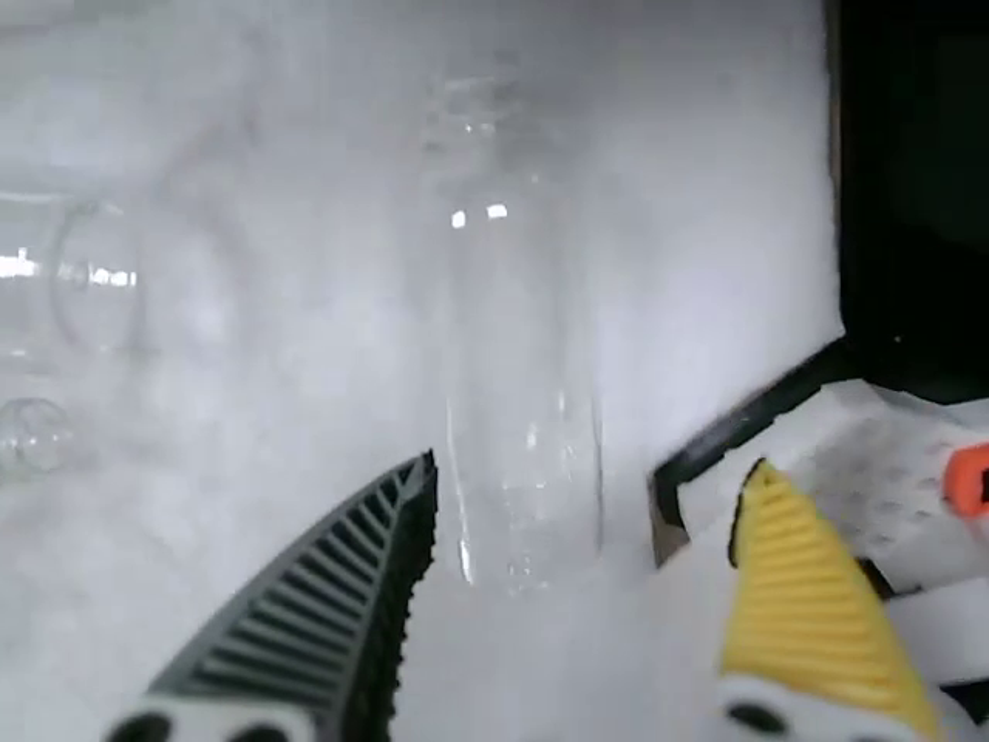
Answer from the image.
Planning a pinch grasp on the bottle at x=523, y=439: how wide is it? A rough figure will do.

40 mm

Let me know the length of the bottle at x=523, y=439. A rough figure will do.

152 mm

